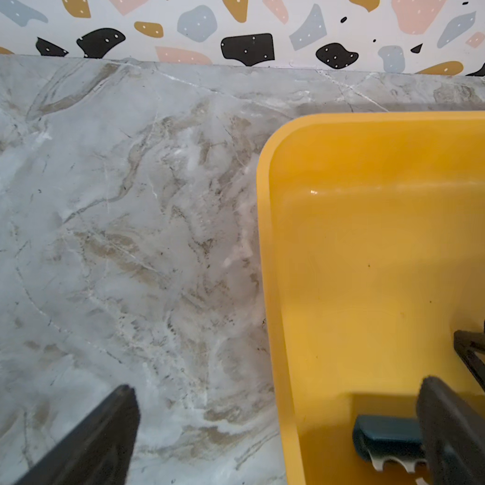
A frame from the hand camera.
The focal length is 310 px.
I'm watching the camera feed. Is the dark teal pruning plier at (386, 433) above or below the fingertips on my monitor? below
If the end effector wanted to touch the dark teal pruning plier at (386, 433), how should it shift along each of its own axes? 2.6 inches to the right, 3.8 inches down, 1.8 inches forward
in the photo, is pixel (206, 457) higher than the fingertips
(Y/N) N
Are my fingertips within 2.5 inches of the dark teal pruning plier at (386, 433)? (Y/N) N
